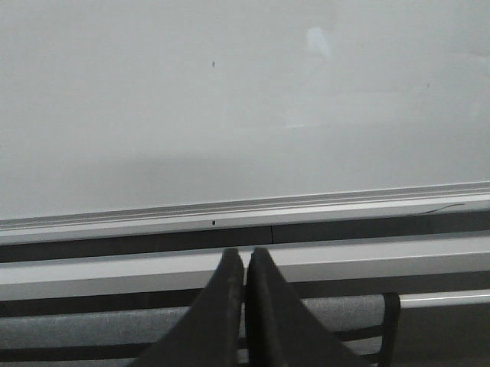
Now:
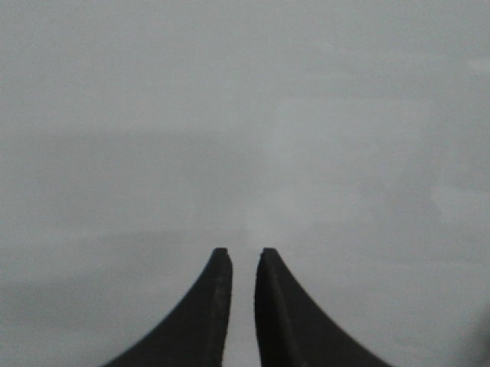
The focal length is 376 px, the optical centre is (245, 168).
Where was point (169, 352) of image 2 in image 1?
on the gripper
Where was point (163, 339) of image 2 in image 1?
on the gripper
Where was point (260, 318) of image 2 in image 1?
on the gripper
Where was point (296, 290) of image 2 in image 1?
on the gripper
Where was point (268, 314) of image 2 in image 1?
on the gripper
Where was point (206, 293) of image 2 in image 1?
on the gripper
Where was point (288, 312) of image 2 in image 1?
on the gripper
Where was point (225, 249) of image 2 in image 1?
on the gripper
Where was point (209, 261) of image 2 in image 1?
on the gripper
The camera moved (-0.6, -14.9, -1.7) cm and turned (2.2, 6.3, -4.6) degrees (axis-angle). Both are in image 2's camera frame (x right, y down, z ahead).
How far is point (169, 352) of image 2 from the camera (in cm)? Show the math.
Match in image 1: it moves with the camera, so can't triangulate
Depth by eye: about 6.3 cm
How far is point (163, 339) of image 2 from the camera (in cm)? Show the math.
Match in image 1: it moves with the camera, so can't triangulate
Depth by eye: about 6.8 cm
